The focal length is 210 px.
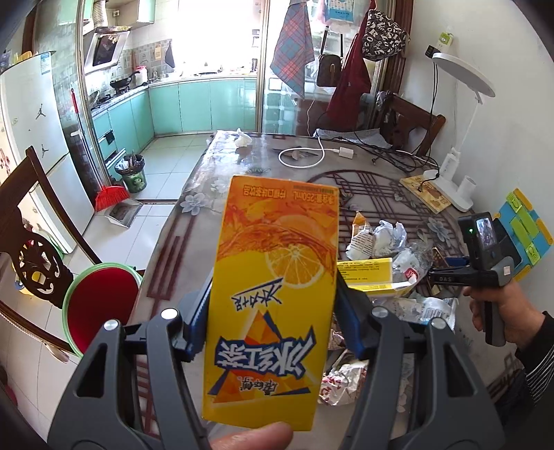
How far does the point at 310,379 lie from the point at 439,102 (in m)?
1.01

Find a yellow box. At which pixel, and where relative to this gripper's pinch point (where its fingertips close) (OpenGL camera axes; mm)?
(366, 275), offset (115, -37, -114)

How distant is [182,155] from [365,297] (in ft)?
7.68

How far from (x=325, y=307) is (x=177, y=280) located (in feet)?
0.88

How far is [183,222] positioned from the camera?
0.37m

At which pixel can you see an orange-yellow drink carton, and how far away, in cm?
[273, 294], 8.6 cm

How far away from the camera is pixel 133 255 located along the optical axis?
3.727ft

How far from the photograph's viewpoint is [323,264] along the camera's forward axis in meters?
0.09

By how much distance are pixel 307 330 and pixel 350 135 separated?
1.10 metres

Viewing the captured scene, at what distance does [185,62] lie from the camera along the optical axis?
2.15 metres

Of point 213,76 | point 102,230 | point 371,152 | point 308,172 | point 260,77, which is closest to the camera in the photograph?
point 308,172

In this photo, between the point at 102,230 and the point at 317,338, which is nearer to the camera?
the point at 317,338

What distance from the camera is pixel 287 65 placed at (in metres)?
0.85

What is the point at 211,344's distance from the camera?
0.252ft

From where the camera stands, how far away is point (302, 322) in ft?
0.27

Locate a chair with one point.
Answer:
(27,242)

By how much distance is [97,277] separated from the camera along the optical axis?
1.166 ft

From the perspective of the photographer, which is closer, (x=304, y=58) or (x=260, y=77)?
(x=304, y=58)

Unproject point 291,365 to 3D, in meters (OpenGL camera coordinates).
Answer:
(0.007, -0.063, -0.075)

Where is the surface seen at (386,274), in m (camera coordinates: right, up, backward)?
(0.138, -0.071, -0.235)
